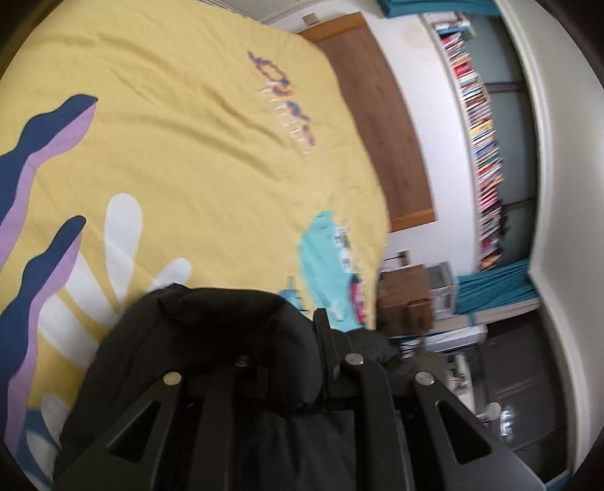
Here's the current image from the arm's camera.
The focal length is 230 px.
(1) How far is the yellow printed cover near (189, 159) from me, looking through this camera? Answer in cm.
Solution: 23.4cm.
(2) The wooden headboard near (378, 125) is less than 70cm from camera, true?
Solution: Nope.
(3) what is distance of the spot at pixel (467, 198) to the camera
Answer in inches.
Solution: 56.3in.
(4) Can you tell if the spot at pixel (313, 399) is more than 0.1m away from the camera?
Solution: Nope.
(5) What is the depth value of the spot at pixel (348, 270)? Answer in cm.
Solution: 71.7cm.
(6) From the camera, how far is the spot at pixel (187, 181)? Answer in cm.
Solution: 22.7cm.
